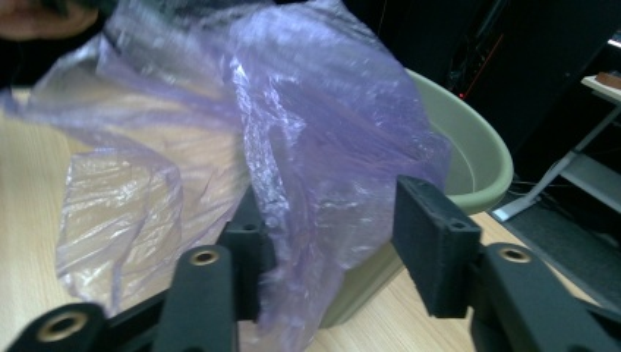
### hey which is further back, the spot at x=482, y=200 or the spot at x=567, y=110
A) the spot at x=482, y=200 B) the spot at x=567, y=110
B)

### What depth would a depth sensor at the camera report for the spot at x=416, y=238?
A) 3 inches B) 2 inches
A)

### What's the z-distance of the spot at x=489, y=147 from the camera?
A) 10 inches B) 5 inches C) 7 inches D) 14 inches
A)

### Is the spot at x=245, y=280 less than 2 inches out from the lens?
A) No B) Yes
A)

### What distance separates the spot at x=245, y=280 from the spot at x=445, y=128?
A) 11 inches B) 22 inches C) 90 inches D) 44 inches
A)

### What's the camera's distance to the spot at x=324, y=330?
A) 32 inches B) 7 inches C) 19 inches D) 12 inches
D)

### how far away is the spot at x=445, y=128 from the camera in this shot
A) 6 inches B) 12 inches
B)

